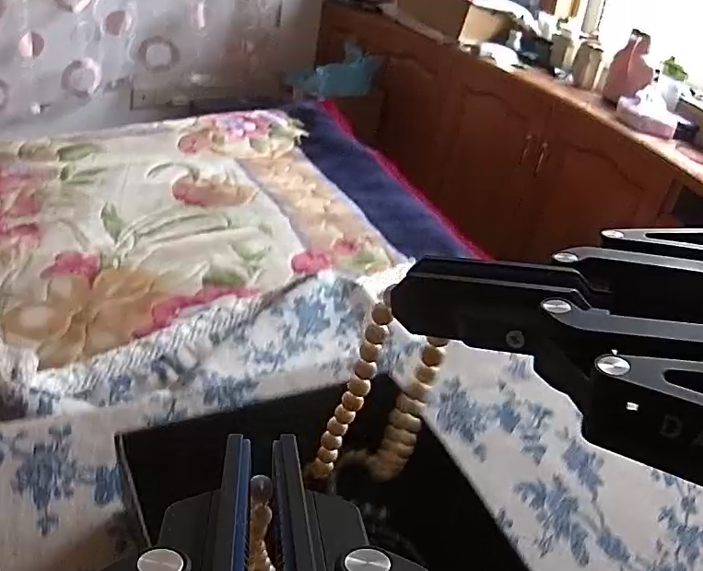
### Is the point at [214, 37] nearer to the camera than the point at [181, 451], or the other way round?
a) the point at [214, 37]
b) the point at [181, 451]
b) the point at [181, 451]

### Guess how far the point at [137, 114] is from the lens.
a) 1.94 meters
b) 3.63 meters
a) 1.94 meters

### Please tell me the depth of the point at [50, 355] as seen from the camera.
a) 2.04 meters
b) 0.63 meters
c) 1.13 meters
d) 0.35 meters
b) 0.63 meters

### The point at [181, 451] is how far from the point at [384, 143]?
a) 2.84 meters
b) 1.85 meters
b) 1.85 meters

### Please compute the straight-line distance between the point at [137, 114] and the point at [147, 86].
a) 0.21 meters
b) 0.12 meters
b) 0.12 meters

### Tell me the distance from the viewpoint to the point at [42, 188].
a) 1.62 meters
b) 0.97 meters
b) 0.97 meters

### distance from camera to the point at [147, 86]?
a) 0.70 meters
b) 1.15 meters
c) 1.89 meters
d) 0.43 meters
c) 1.89 meters

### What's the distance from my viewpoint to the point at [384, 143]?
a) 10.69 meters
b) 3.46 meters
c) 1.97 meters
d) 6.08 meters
c) 1.97 meters

